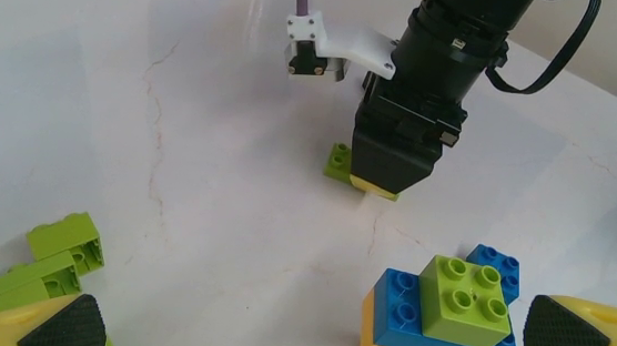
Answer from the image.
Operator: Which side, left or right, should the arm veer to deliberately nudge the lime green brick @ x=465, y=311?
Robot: right
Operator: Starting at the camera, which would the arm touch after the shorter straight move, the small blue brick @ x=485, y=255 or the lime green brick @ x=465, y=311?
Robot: the lime green brick
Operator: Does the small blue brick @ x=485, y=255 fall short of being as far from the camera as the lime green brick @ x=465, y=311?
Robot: no
